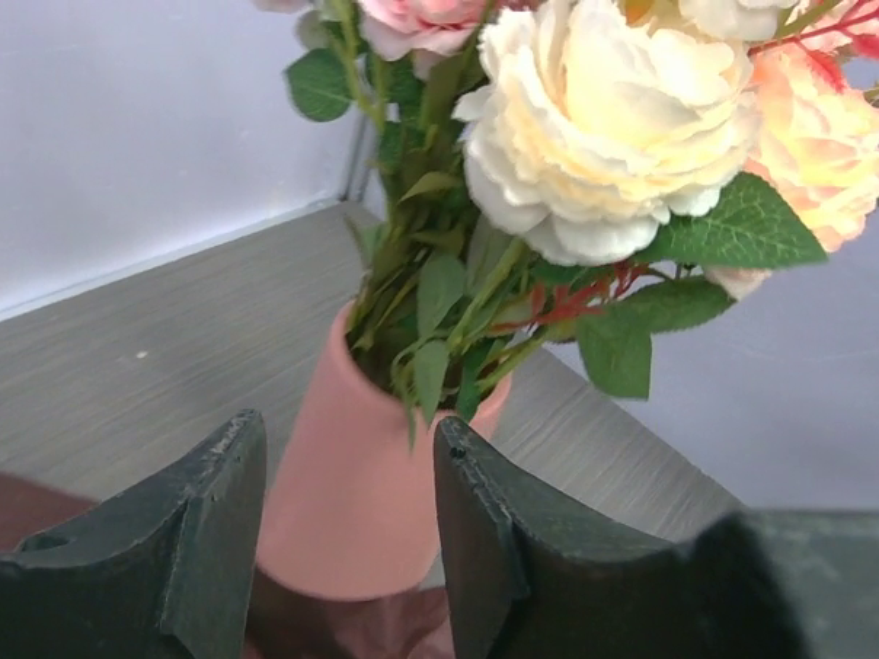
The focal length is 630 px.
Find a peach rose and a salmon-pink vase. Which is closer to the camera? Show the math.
Peach rose: at (818, 156), depth ≈ 16.0 cm
Salmon-pink vase: at (347, 549), depth ≈ 32.9 cm
Comparison: 16.0 < 32.9
Closer: peach rose
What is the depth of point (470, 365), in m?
0.259
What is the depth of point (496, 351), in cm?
27.0
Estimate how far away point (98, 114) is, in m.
0.562
